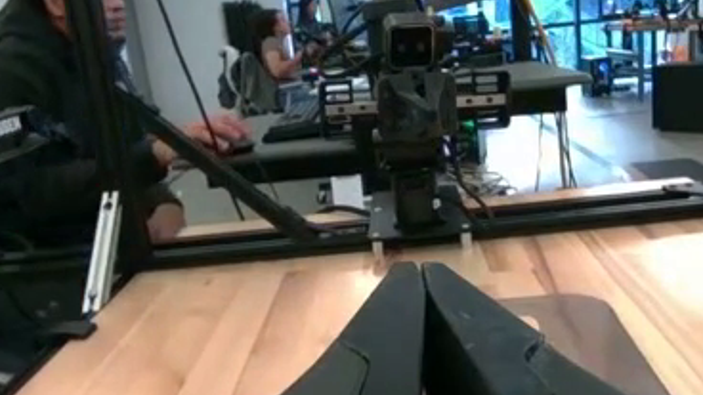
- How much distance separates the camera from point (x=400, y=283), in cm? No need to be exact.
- ~10 cm
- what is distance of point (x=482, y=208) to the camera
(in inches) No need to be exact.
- ~32 in
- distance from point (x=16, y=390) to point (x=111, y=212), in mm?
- ~258 mm
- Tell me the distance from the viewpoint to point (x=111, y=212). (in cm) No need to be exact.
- ~76 cm
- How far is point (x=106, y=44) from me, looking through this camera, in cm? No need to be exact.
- ~74 cm
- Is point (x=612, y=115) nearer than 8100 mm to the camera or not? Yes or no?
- yes
